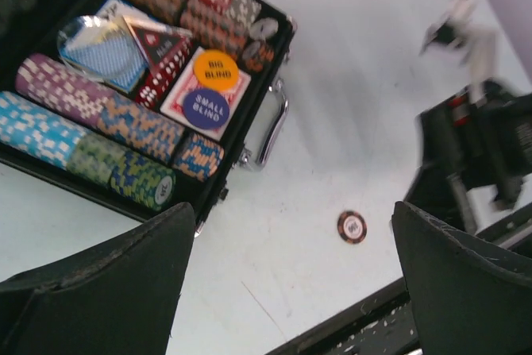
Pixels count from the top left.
The real-world width of the blue round button is close to 4.6 cm.
The distance of the blue round button @ (204, 103) from the case @ (45, 1) is about 16.2 cm.
The camera is separated from the blue round button by 35.2 cm.
